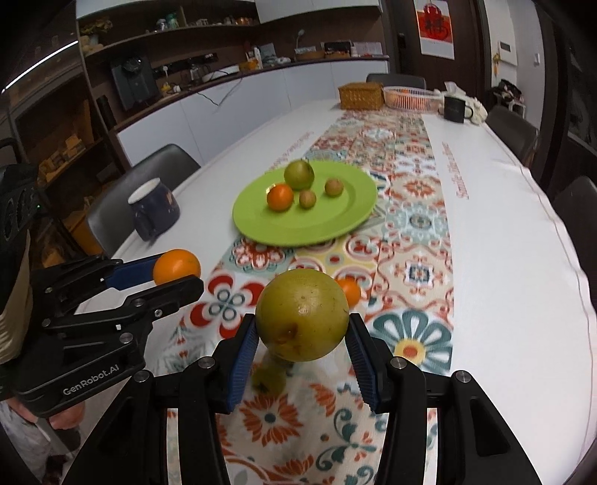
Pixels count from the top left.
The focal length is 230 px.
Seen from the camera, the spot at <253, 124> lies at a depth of 138.4 centimetres.
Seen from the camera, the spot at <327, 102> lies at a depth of 91.2 centimetres.
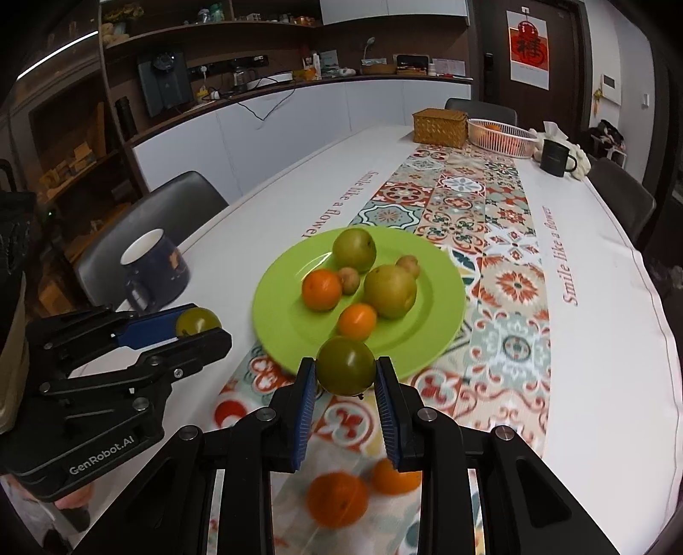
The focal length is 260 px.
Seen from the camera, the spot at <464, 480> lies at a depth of 4.7 centimetres.
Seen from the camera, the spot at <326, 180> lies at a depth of 52.7 centimetres.
